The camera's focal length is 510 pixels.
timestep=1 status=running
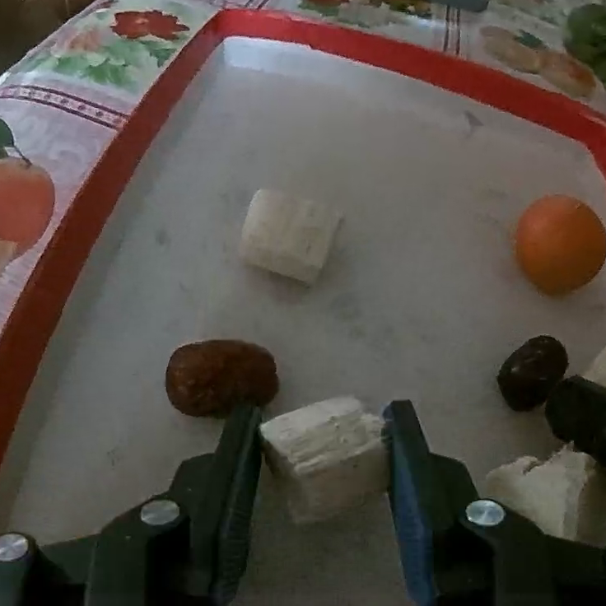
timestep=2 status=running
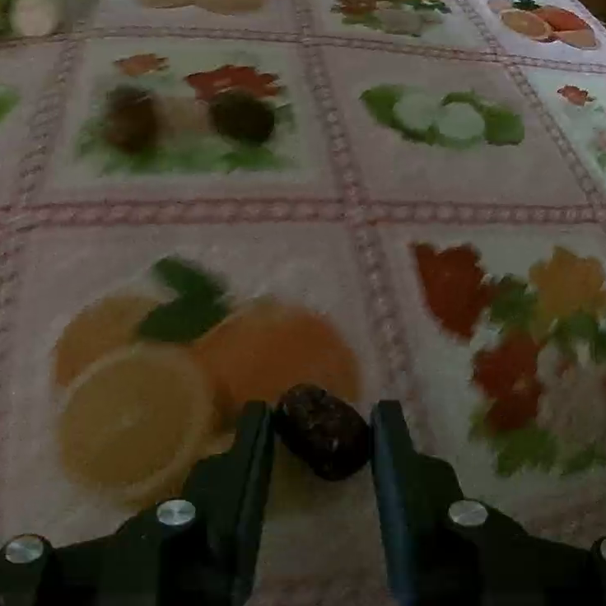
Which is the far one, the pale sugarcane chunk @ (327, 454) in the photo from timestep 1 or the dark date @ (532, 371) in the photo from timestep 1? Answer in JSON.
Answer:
{"estimate": "dark date"}
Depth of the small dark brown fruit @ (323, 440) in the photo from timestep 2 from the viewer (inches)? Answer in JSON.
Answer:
{"estimate_in": 4.4}
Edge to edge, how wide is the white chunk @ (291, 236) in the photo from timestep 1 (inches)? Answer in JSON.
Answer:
{"estimate_in": 1.0}
